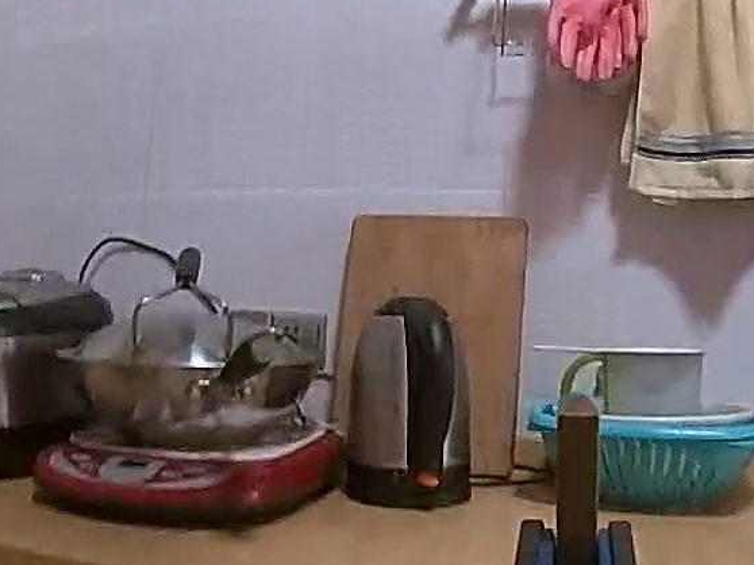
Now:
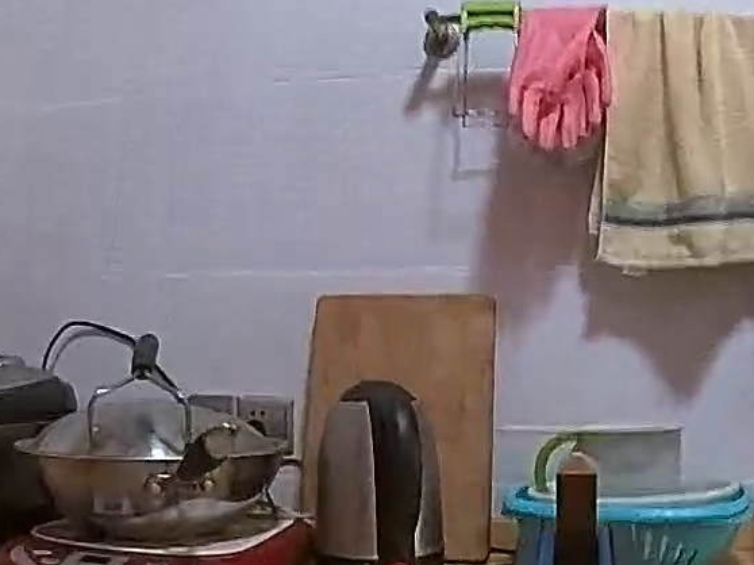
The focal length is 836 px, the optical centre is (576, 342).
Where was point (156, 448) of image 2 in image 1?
[196, 355]
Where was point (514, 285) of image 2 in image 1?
[546, 210]
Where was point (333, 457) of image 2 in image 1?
[366, 369]
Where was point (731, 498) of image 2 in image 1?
[749, 422]
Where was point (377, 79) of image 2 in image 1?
[418, 7]
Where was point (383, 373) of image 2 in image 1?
[417, 289]
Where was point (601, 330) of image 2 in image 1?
[629, 256]
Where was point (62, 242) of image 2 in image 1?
[101, 161]
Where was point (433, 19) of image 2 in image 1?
out of view
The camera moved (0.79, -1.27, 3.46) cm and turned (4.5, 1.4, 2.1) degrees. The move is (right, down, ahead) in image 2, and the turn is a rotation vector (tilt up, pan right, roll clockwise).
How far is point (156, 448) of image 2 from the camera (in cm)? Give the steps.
Same point in image 1: (196, 355)
Lens distortion: too large to triangulate
Estimated depth ~ 72.2 cm
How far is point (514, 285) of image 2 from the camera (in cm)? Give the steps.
Same point in image 1: (546, 210)
Lens distortion: small
Without the rotation = (546, 210) rotated by (-4.5, -1.4, -2.1) degrees = (522, 278)
Parallax in x = 522 - 514 = 8 px, too small to triangulate
Estimated depth ~ 113.6 cm
